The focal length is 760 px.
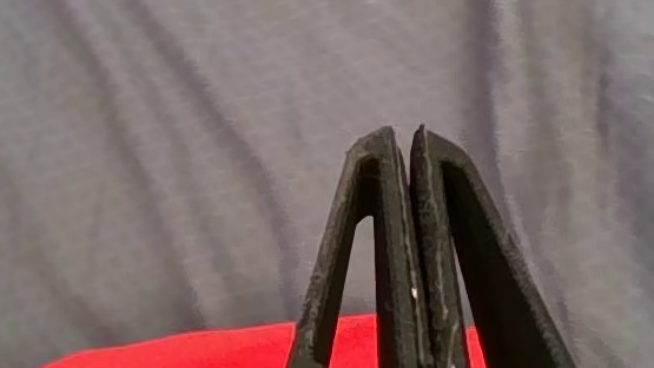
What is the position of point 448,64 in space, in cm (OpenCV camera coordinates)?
(4.7, -4.6, 29.4)

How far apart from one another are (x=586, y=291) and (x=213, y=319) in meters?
0.130

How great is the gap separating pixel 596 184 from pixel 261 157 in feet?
0.405

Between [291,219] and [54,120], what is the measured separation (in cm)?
10.5

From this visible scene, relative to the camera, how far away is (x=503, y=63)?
0.285 metres

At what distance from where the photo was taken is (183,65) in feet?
0.998

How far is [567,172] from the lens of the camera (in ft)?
0.900

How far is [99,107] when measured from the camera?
30.2 centimetres

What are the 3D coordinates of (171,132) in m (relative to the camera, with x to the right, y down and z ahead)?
(-0.060, -0.020, 0.296)

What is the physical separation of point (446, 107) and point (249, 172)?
0.078 meters

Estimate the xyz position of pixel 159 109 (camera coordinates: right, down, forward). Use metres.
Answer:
(-0.066, -0.029, 0.300)

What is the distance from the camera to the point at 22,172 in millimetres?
298

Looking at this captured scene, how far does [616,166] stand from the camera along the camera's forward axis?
27.1cm

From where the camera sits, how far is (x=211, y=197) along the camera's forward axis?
28.7 cm

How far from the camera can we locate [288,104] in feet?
0.970

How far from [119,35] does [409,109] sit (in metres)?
0.122

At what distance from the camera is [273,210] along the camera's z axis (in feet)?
0.927

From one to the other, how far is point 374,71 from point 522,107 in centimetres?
5.9
